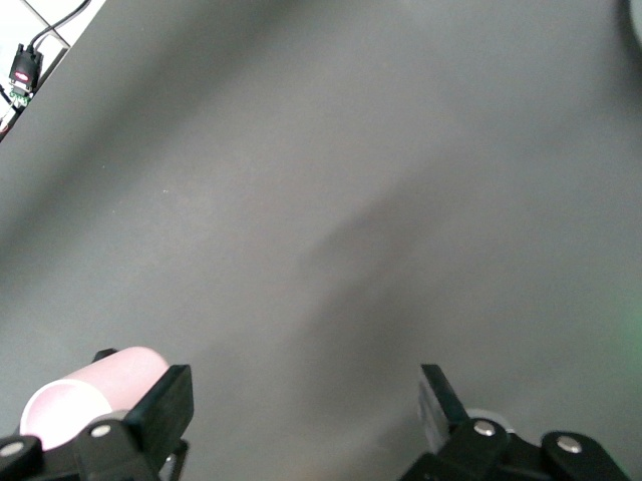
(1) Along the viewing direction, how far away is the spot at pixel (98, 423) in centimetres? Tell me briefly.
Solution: 11.9 centimeters.
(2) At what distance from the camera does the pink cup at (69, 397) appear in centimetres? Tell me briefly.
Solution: Estimated at 24.7 centimeters.
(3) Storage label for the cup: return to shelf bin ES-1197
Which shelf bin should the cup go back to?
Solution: The cup should go back to shelf bin ES-1197.
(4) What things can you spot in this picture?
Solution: I can see a pink cup, black gripper fingers with metal screws, a grey surface, and a black connector with a cable.
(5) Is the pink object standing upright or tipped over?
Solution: It is tipped over on its side, with its open end facing the lower left.
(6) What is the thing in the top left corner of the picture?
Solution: A black connector with a cable
